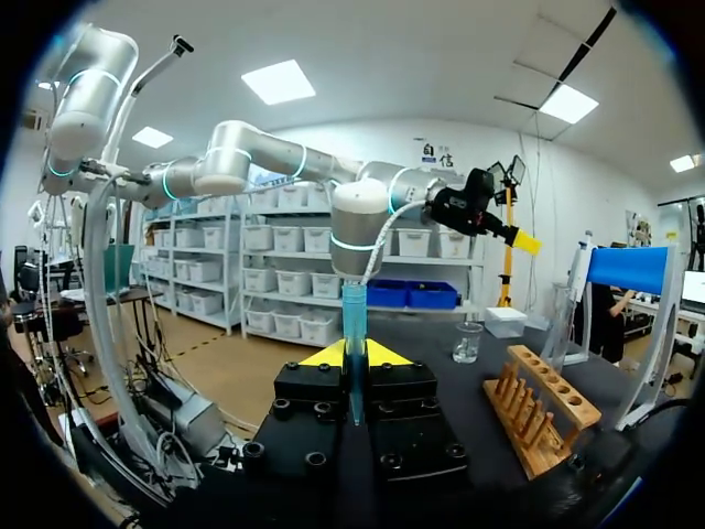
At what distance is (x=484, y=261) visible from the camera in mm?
1816

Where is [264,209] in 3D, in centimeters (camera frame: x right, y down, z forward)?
(-92.9, -48.2, 218.4)

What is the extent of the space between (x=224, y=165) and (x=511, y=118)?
2.96 m

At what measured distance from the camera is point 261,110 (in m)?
2.26

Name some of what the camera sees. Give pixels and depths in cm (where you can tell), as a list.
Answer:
- white box (507, 320): 56.1 cm
- small clear beaker (468, 343)

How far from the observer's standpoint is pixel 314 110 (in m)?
2.35

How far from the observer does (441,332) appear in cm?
66.5

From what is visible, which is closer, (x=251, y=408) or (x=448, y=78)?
(x=251, y=408)

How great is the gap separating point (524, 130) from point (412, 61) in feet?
5.80

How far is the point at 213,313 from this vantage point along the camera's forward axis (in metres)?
2.51

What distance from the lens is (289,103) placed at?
85.39 inches

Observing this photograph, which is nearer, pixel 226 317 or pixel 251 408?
pixel 251 408

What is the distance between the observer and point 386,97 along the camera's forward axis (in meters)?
2.06

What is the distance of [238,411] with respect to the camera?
3.483ft

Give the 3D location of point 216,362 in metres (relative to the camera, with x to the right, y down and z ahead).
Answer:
(-1.220, 0.903, 1.601)

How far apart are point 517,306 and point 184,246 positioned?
161.99 inches

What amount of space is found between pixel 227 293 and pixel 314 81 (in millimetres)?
2418

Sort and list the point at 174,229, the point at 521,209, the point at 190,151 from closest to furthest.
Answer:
1. the point at 521,209
2. the point at 174,229
3. the point at 190,151
